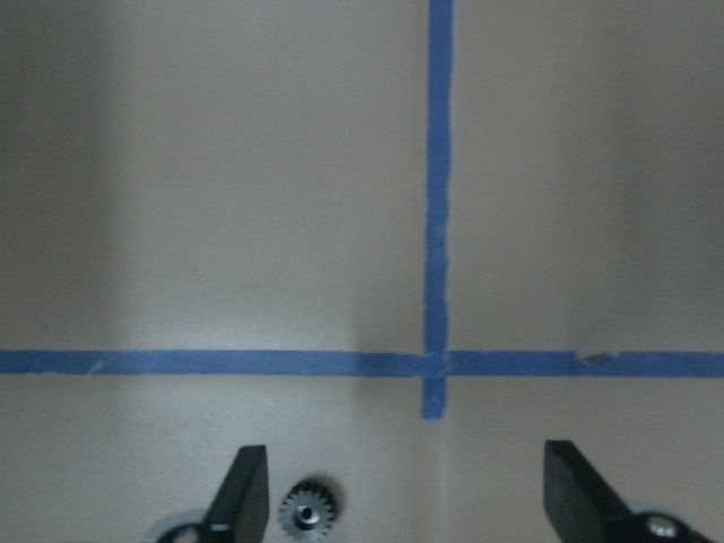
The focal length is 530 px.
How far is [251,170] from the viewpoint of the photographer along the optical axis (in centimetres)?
22.9

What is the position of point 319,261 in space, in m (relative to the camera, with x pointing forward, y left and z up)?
(0.227, 0.019, 0.004)

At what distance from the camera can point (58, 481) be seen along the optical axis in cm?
23.1

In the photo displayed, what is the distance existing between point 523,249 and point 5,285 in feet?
0.746

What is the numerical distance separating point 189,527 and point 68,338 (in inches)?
6.26

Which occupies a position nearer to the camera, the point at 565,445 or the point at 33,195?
the point at 565,445

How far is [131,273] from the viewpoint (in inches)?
9.07

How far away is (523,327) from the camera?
0.731ft

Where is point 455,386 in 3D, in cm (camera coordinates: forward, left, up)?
(22.4, -3.9, -4.9)

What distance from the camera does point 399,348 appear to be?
0.225 metres

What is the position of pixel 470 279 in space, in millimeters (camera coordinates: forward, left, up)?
(224, -45, -4)

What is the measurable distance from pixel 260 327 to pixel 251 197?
57mm

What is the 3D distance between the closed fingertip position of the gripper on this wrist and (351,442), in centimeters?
7.0

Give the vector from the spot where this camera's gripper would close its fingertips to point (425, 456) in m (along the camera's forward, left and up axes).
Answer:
(0.064, -0.014, -0.021)

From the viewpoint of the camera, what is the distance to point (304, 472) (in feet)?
0.743

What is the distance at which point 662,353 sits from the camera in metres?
0.221

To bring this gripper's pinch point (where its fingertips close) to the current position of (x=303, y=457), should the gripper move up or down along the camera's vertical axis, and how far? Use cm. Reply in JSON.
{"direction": "down", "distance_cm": 2.2}

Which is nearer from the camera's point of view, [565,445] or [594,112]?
[565,445]

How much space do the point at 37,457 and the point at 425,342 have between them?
178 millimetres

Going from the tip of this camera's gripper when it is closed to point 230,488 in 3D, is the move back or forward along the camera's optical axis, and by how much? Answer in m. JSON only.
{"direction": "back", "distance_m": 0.036}

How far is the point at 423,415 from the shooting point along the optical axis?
224mm

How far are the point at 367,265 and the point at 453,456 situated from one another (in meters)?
0.089

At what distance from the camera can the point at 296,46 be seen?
22.8 cm

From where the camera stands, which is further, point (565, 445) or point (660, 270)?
point (660, 270)

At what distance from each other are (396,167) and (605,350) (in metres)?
0.117
